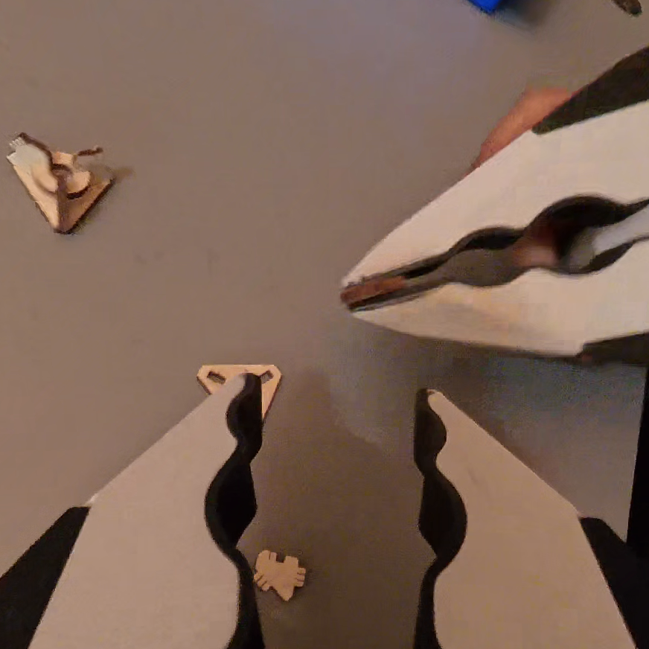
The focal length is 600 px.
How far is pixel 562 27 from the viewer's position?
43.3 cm

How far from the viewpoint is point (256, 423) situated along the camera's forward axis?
0.116 meters

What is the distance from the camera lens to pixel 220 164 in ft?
0.865

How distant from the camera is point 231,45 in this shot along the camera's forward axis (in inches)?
11.86

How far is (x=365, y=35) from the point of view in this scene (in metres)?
0.344

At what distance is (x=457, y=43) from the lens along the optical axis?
0.375 metres

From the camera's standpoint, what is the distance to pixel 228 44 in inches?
11.86

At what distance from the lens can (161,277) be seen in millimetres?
225

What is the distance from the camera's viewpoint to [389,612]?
18.8cm
